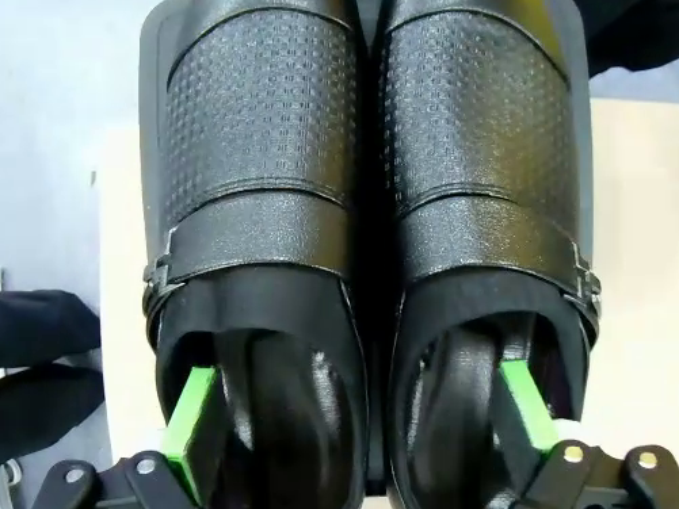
Let me know the depth of pixel x=105, y=99. [centimeters]
The camera is separated from pixel x=105, y=99 by 125.8 centimetres.

Report the depth value at pixel x=485, y=125. [centimeters]
Measured from the camera, pixel x=485, y=125 is 14.0 centimetres away.

Along the viewing direction, how far away is pixel x=191, y=140 in centimeters?
Along the camera's viewing axis, pixel x=191, y=140 is 15.0 centimetres out.

Is the distance from the camera to pixel x=320, y=418 greater than the distance to pixel x=107, y=401? True or false?
False

Can you tell me which is farther away, pixel x=102, y=228 or pixel x=65, y=81?
Of pixel x=102, y=228 and pixel x=65, y=81, the more remote from the camera is pixel x=65, y=81.

How far would I have to move to get from pixel x=320, y=418 to pixel x=191, y=140 in a straight line in centimeters?
Pixel x=320, y=418 and pixel x=191, y=140 are 9.4 centimetres apart.

